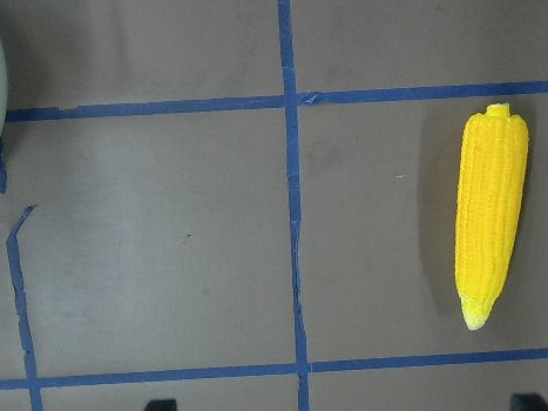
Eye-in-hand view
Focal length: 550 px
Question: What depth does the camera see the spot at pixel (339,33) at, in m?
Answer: 0.439 m

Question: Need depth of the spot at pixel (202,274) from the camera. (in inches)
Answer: 18.9 in

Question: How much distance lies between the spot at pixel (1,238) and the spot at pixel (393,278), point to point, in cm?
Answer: 34.1 cm

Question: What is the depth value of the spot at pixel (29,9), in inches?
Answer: 17.3 in

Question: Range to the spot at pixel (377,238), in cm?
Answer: 47.1 cm

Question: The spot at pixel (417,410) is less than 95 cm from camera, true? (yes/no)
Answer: yes

